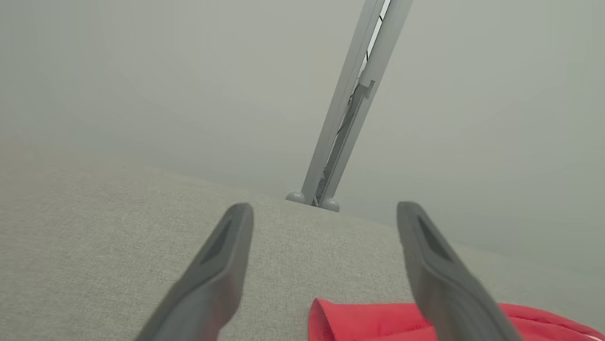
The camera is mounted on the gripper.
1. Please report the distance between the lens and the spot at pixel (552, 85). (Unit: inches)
about 26.5 in
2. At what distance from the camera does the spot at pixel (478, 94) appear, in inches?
about 26.9 in
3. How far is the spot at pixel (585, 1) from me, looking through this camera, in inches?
about 23.9 in
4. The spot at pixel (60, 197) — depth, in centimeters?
about 33.9 cm
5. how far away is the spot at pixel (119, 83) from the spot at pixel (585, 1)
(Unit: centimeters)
about 84.9 cm
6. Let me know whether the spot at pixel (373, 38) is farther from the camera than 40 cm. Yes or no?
yes
